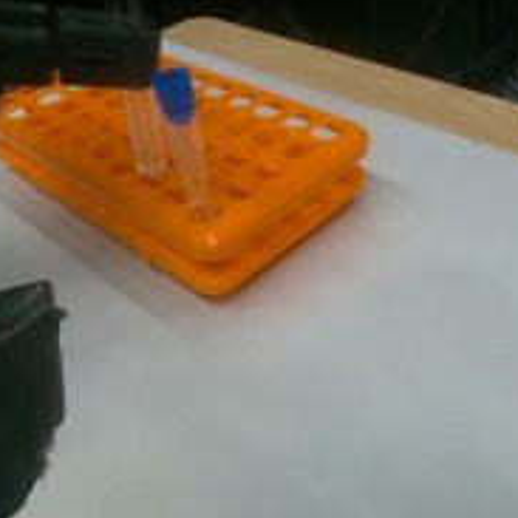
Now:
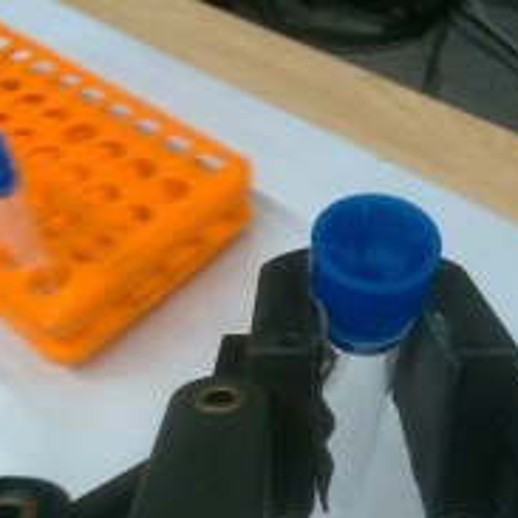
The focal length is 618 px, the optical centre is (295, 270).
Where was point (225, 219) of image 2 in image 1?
[341, 182]
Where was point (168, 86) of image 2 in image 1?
hidden
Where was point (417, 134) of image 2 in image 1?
[503, 129]
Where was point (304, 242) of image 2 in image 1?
[413, 206]
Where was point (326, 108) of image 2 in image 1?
[417, 114]
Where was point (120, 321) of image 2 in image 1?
[260, 259]
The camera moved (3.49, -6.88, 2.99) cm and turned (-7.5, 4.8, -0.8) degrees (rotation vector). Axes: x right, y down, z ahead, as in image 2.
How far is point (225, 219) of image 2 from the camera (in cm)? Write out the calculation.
Match in image 1: (341, 182)
Lens distortion: small
Without the rotation = (341, 182) rotated by (7.5, -4.8, 0.8) degrees = (291, 98)
Parallax in y = 98 - 219 = -121 px
Pixels from centre = 98 - 270 = -172 px
Depth = (focal length · move down - pixels from centre · move ahead) / parallax = (618 · (-6.88) - (-172) · 2.99) / (-121) = (-4251.84 - (-514.28)) / (-121) = -3737.56 / (-121) = 30.9 cm
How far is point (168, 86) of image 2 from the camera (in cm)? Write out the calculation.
Match in image 1: hidden, so can't triangulate
Estimated depth ≈ 41.9 cm
